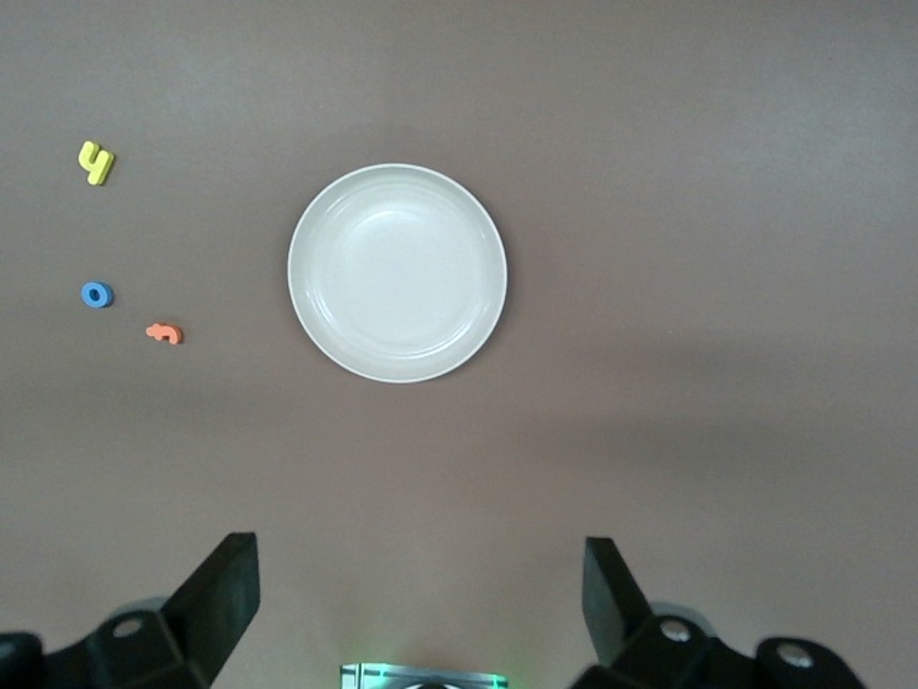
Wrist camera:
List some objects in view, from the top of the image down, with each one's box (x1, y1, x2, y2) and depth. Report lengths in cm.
yellow number four: [79, 141, 115, 185]; 50.1 cm
white plate: [288, 164, 506, 383]; 52.0 cm
orange toy number: [146, 323, 182, 344]; 53.9 cm

